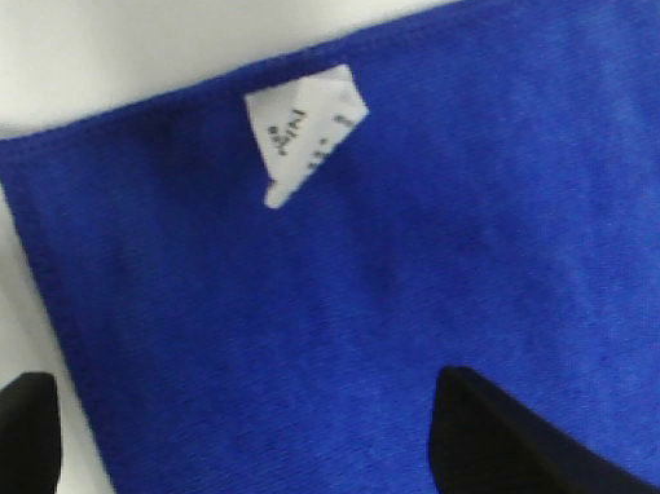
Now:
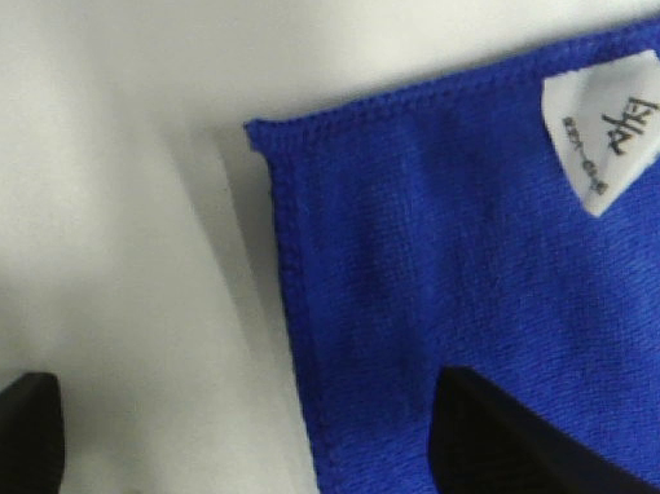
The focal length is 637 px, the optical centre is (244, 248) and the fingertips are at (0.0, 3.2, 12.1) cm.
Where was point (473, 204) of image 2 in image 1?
[205, 203]
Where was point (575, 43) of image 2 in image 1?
[268, 62]
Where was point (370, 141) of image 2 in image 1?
[102, 153]
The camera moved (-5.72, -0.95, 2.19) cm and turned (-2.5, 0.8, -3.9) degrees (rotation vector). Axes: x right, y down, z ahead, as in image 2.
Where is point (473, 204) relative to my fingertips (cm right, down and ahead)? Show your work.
In image 1: (205, 203)
Lens distortion: small
Without the rotation = (205, 203) rotated by (2.5, -0.8, 3.9) degrees = (200, 172)
Shift in x = 200 - 473 = -273 px
Pixels from centre = 200 - 244 = -44 px
Depth = (focal length * move right - pixels from centre * move ahead) / shift = (637 * (-5.72) - (-44) * 2.19) / (-273) = (-3643.64 - (-96.36)) / (-273) = -3547.28 / (-273) = 13.0 cm
Right of the camera = (x - centre x) * depth / focal length = (473 - 244) * 13.0 / 637 = 4.7 cm
Down from the camera = (y - centre y) * depth / focal length = (204 - 248) * 13.0 / 637 = -0.9 cm
From the fingertips = (right, down, depth) - fingertips = (4.7, -0.9, 13.0) - (0.0, 3.2, 12.1) = (4.7, -4.1, 0.9) cm
Would the fingertips close on that exact spot? no
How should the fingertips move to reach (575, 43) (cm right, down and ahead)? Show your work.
In image 1: (268, 62)
Lens distortion: small
Without the rotation = (268, 62) rotated by (2.5, -0.8, 3.9) degrees = (273, 33)
Shift in x = 273 - 575 = -302 px
Pixels from centre = 273 - 244 = 29 px
Depth = (focal length * move right - pixels from centre * move ahead) / shift = (637 * (-5.72) - 29 * 2.19) / (-302) = (-3643.64 - 63.51) / (-302) = -3707.15 / (-302) = 12.3 cm
Right of the camera = (x - centre x) * depth / focal length = (575 - 244) * 12.3 / 637 = 6.4 cm
Down from the camera = (y - centre y) * depth / focal length = (43 - 248) * 12.3 / 637 = -4.0 cm
From the fingertips = (right, down, depth) - fingertips = (6.4, -4.0, 12.3) - (0.0, 3.2, 12.1) = (6.4, -7.2, 0.2) cm
Would the fingertips close on that exact spot? no
